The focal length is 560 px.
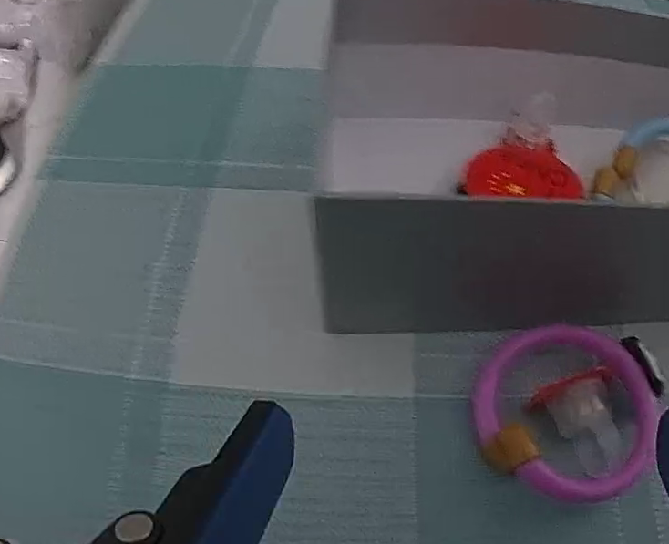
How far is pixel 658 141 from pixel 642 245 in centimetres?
8.6

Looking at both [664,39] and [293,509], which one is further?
[664,39]

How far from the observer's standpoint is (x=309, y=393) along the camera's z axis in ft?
0.525

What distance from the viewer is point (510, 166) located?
0.185 m

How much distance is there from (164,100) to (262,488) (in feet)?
0.598

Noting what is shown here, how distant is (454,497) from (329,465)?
35 mm

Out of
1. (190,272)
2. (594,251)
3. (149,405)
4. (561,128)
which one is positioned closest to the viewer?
(594,251)

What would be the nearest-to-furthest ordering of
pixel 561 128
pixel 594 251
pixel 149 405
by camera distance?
pixel 594 251
pixel 149 405
pixel 561 128

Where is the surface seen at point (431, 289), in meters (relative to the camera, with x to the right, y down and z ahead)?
(0.026, 0.005, 0.148)

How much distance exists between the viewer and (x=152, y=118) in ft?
0.727

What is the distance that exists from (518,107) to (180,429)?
0.170 m

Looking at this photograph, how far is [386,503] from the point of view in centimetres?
14.2

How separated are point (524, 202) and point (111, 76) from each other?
205mm

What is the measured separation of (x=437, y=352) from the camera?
0.544 feet

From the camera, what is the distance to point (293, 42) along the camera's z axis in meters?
0.249

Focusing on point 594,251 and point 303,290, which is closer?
point 594,251

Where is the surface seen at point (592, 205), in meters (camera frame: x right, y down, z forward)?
(0.057, -0.015, 0.115)

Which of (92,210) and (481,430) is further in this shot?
(92,210)

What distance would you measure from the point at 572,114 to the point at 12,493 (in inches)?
9.74

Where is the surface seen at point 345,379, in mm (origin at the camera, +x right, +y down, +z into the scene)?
(3, 31, 162)

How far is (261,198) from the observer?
19.9 cm

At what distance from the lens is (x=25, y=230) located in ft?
0.630

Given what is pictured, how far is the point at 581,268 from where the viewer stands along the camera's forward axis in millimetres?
138
